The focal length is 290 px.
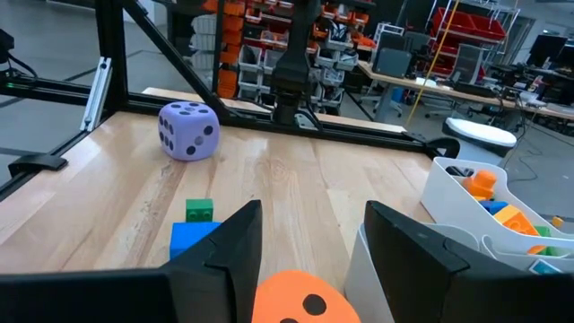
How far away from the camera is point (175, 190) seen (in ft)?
1.352

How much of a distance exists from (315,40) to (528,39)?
4.328 metres

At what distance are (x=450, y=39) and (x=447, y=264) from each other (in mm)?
5552

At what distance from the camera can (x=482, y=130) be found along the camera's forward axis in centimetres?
199.7

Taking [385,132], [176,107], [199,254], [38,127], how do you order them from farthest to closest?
[38,127]
[385,132]
[176,107]
[199,254]

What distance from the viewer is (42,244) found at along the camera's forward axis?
293 millimetres

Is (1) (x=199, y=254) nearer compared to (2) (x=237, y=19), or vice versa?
(1) (x=199, y=254)

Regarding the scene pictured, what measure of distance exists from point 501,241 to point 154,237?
40.9cm

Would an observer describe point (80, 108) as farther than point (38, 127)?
No

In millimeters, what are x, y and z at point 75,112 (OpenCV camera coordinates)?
(-412, -97, 555)

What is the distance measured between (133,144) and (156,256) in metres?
0.266

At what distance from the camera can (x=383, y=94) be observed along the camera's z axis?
9.062 ft

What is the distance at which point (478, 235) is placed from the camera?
0.375 metres

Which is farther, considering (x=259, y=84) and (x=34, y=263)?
(x=259, y=84)

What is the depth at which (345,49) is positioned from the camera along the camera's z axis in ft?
7.060

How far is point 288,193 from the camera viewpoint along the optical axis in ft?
1.506

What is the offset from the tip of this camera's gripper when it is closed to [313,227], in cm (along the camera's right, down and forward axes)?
(2.4, 7.0, 29.0)

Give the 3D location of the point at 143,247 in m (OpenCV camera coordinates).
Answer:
(-0.159, 0.092, 0.315)

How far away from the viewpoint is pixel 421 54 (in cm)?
248.7

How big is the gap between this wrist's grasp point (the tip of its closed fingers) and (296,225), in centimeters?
29.4

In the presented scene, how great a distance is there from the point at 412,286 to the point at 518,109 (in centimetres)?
300.6

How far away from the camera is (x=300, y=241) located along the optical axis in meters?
0.369

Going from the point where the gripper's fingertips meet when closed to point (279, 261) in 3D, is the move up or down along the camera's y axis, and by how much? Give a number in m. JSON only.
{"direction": "down", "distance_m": 0.096}

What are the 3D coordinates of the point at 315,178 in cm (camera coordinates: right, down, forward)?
(4.7, 2.7, 51.7)

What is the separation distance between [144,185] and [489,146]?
2151mm

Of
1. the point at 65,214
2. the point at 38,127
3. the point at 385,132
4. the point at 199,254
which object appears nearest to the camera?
the point at 199,254

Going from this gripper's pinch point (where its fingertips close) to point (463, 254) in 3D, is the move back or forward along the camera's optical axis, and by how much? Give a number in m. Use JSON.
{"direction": "back", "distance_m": 0.044}
